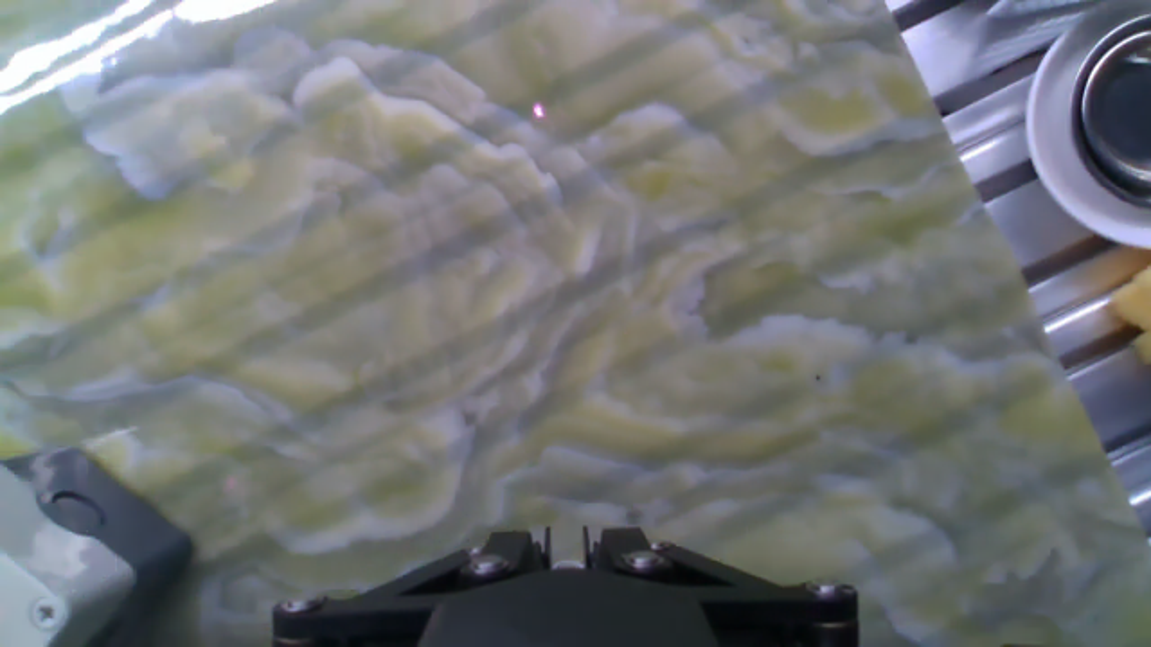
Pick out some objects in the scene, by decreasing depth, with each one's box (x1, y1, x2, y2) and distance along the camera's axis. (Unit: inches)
white bowl: [1027, 0, 1151, 248], 12.5 in
grey plastic device: [0, 449, 192, 647], 11.6 in

